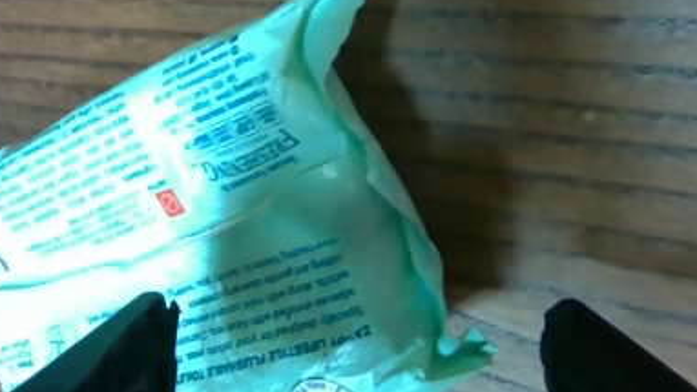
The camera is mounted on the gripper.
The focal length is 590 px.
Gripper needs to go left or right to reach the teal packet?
left
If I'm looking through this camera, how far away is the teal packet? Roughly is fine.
10 cm
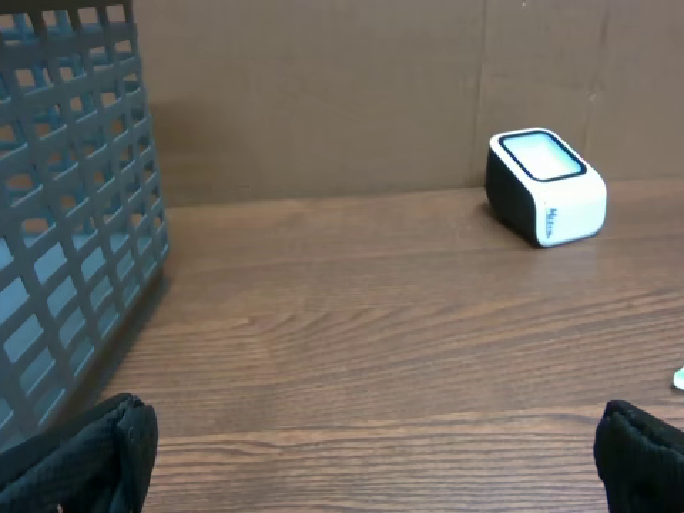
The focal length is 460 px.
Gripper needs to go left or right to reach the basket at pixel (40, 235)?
left
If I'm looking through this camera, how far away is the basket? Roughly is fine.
24 cm
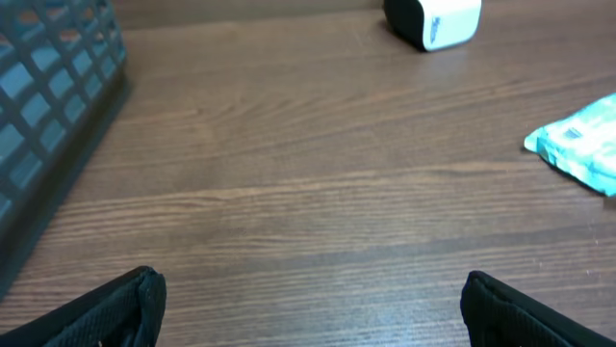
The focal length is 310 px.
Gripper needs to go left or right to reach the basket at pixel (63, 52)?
left
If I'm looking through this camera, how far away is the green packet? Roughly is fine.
25 cm
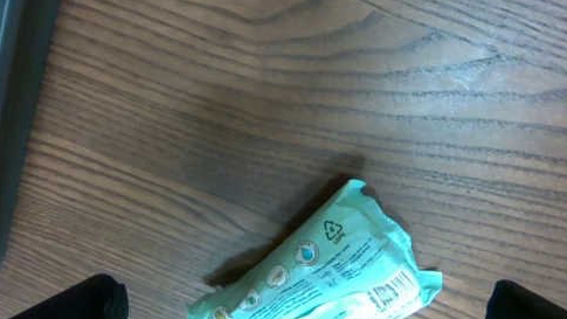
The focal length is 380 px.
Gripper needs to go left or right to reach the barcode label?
right
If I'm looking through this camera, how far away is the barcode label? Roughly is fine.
20 cm
